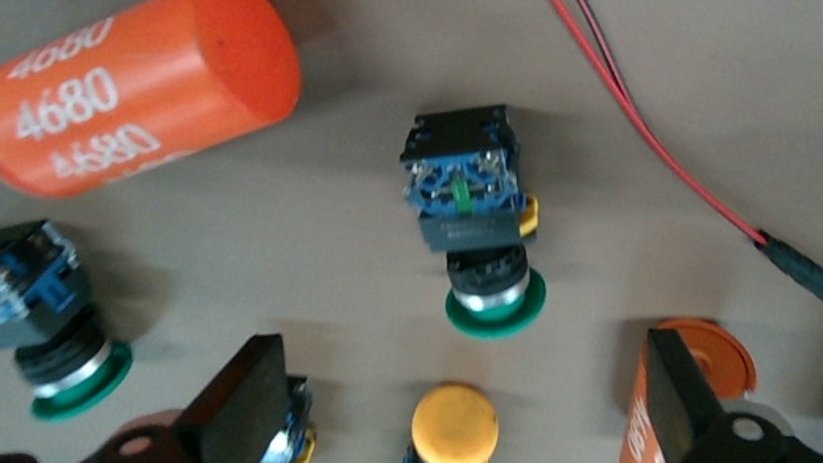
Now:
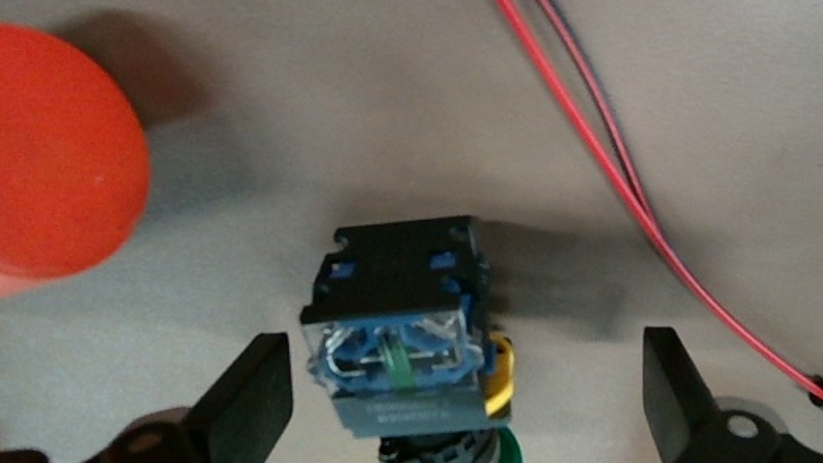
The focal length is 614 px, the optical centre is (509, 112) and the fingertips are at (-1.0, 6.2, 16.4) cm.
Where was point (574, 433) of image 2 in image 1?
[583, 281]
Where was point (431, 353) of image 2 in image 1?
[483, 185]
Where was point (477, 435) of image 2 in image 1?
[514, 256]
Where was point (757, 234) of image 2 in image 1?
[703, 113]
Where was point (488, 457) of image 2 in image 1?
[521, 275]
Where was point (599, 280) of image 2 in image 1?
[595, 152]
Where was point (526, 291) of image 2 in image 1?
[545, 161]
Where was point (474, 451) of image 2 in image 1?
[511, 266]
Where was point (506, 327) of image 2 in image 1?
[531, 190]
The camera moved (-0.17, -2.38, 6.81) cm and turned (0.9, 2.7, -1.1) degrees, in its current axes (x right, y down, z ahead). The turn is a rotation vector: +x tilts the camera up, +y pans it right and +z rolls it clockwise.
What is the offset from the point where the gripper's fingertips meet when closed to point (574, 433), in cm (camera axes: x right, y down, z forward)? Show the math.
Match in image 1: (583, 281)
Lens distortion: small
Without the rotation = (583, 281) rotated by (-0.9, -2.7, 1.1) degrees = (551, 292)
Shift in y = 292 − 433 = -141 px
Pixels from centre = 292 − 112 = 180 px
Depth = (focal length × move down − pixels from centre × move ahead) / shift = (614 × (-2.38) − 180 × 6.81) / (-141) = (-1461.32 − 1225.8) / (-141) = -2687.12 / (-141) = 19.1 cm
Right of the camera = (x − centre x) × depth / focal length = (574 − 509) × 19.1 / 614 = 2.0 cm
Down from the camera = (y − centre y) × depth / focal length = (433 − 112) × 19.1 / 614 = 10.0 cm
From the fingertips = (right, down, depth) − fingertips = (2.0, 10.0, 19.1) − (-1.0, 6.2, 16.4) = (3.0, 3.8, 2.7) cm
Between the fingers? no
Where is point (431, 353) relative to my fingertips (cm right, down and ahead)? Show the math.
Match in image 1: (483, 185)
Lens distortion: small
Without the rotation = (483, 185) rotated by (-0.9, -2.7, 1.1) degrees = (452, 194)
Shift in y = 194 − 353 = -159 px
Pixels from centre = 194 − 112 = 82 px
Depth = (focal length × move down − pixels from centre × move ahead) / shift = (614 × (-2.38) − 82 × 6.81) / (-159) = (-1461.32 − 558.42) / (-159) = -2019.74 / (-159) = 12.7 cm
Right of the camera = (x − centre x) × depth / focal length = (431 − 509) × 12.7 / 614 = -1.6 cm
Down from the camera = (y − centre y) × depth / focal length = (353 − 112) × 12.7 / 614 = 5.0 cm
From the fingertips = (right, down, depth) − fingertips = (-1.6, 5.0, 12.7) − (-1.0, 6.2, 16.4) = (-0.6, -1.2, -3.7) cm
Between the fingers? maybe
